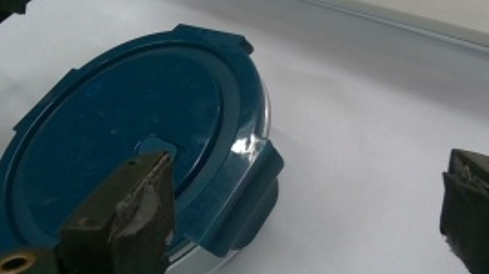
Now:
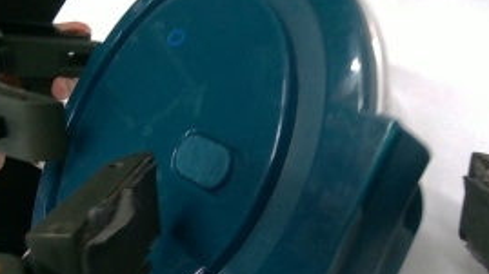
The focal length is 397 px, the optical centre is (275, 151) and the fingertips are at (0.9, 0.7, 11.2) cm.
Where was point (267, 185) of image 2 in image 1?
[199, 164]
